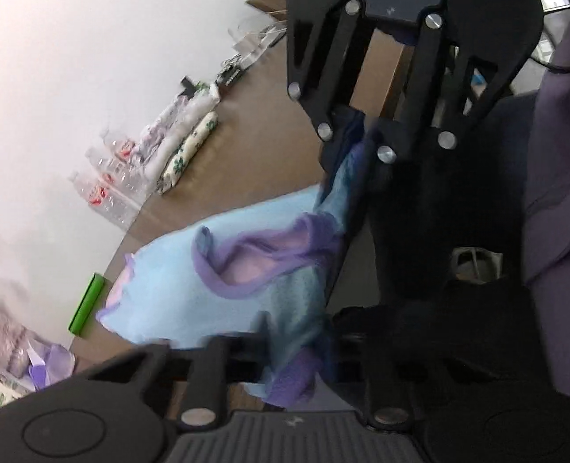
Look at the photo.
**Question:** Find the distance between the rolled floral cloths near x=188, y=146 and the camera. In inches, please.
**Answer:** 25.3 in

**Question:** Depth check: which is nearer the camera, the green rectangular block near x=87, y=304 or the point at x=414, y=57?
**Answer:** The point at x=414, y=57

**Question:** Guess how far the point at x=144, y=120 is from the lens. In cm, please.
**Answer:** 90.0 cm

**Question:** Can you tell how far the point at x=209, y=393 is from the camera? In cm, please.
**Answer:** 6.9 cm

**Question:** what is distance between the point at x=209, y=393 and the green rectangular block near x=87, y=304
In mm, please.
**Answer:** 772 mm

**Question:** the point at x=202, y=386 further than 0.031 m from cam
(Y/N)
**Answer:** Y

